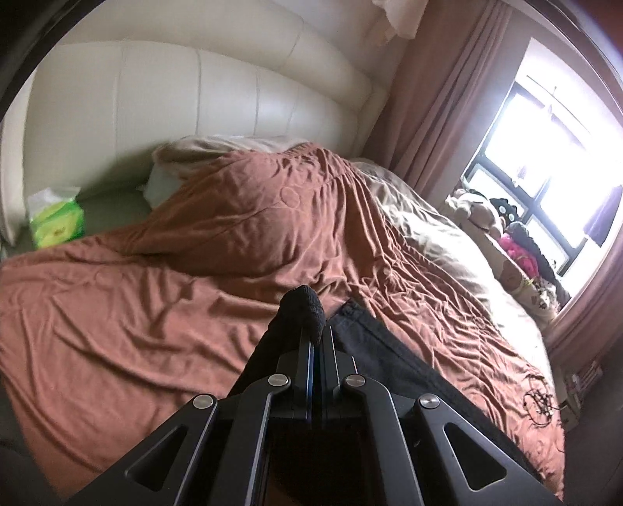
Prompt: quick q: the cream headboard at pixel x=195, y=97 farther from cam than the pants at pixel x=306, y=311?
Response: Yes

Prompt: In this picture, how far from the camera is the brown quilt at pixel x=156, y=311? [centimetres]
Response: Approximately 30.3 cm

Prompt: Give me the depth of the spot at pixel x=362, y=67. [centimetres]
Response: Approximately 92.6 cm

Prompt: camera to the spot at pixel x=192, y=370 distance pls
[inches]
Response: Approximately 10.6 in

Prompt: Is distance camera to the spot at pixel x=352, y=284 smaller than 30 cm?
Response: No

